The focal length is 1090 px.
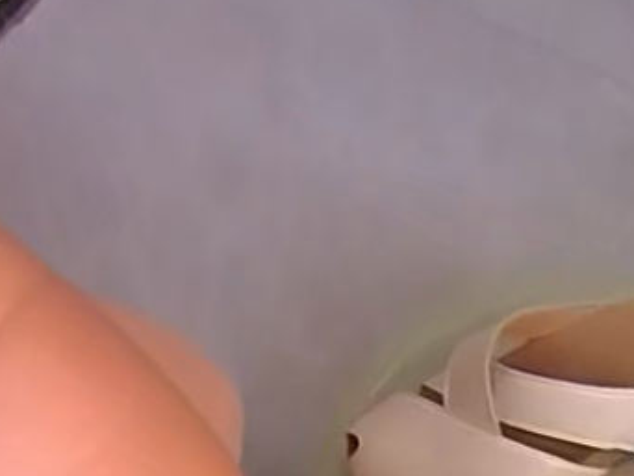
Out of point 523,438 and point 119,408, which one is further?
point 523,438

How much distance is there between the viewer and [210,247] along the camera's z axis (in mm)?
1065

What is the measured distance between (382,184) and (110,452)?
29.51 inches

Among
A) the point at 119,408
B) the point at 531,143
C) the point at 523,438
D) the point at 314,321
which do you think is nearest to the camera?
the point at 119,408

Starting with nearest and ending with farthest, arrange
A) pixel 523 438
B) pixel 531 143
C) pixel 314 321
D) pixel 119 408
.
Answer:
1. pixel 119 408
2. pixel 523 438
3. pixel 314 321
4. pixel 531 143

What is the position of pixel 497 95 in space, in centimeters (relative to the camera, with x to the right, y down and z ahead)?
(17.9, -14.1, 109.7)

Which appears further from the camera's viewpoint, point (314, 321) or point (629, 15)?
point (629, 15)

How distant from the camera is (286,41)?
1.13 m

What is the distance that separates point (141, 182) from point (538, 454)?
58.0cm

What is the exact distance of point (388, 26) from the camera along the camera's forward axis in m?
1.13

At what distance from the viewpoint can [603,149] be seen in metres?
1.05

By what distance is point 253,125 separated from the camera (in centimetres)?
108.8

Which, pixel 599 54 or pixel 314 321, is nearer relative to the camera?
pixel 314 321

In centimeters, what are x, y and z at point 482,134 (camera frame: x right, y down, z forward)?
(16.7, -10.4, 111.0)

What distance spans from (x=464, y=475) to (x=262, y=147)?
51.2 centimetres

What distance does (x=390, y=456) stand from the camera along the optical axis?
66.4 centimetres

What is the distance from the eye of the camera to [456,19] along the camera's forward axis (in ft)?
3.69

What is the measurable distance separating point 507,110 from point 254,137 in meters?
0.25

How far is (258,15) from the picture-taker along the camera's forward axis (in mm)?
1142

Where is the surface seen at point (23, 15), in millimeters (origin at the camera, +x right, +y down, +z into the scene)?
(-296, -223, 1105)

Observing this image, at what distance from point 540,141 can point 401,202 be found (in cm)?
16.6

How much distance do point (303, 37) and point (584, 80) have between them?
0.28 meters

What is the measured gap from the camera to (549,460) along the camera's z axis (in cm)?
63.0
